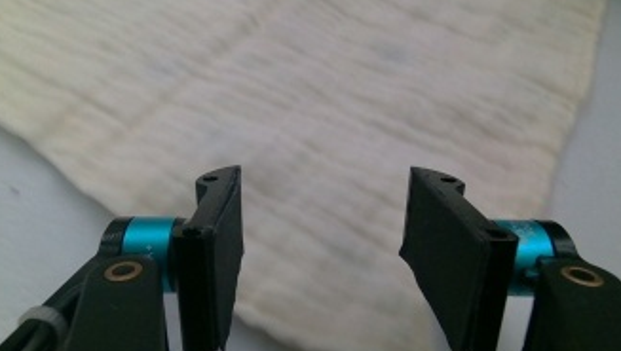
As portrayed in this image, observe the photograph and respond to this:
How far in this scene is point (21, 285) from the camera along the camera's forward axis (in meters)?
0.110

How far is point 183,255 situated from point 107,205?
69mm

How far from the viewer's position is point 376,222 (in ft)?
0.447

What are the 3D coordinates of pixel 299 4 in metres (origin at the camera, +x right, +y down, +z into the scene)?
(-0.005, -0.078, 0.190)

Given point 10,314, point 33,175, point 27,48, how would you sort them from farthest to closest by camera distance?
point 27,48, point 33,175, point 10,314

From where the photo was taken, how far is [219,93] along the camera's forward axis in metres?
0.155

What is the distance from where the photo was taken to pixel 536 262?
0.076 metres

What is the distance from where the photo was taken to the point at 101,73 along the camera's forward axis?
0.502 ft

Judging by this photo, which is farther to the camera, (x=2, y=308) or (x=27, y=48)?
(x=27, y=48)

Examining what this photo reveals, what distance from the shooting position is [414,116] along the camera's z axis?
16.3 cm

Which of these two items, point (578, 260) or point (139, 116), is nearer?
point (578, 260)

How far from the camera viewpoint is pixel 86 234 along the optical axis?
120mm

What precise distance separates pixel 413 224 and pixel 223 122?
79 millimetres

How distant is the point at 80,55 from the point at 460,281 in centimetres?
15.6

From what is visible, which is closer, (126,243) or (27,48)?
(126,243)

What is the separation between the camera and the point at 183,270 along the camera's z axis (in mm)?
72

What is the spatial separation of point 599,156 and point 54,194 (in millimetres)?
197

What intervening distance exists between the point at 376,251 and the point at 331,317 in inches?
1.02

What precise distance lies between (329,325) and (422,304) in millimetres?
29

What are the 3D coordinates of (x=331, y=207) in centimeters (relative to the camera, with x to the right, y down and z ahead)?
(0.7, 1.1, 13.7)

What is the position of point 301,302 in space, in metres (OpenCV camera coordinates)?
(-0.003, 0.037, 0.119)

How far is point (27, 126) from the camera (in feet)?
0.447

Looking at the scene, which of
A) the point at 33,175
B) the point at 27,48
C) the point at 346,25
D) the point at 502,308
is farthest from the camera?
the point at 346,25
